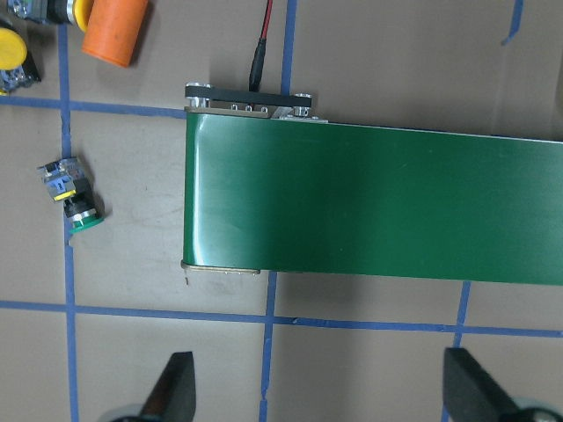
1. Left or right of the gripper: the orange cylinder near 116,19? Answer in a sentence.
Relative to my fingers, the orange cylinder near 116,19 is on my left.
2. How much farther forward along the gripper's axis is the orange cylinder near 116,19 than the fingertips? Answer in a sentence.
The forward distance from the fingertips along the approach axis to the orange cylinder near 116,19 is 27.2 centimetres.
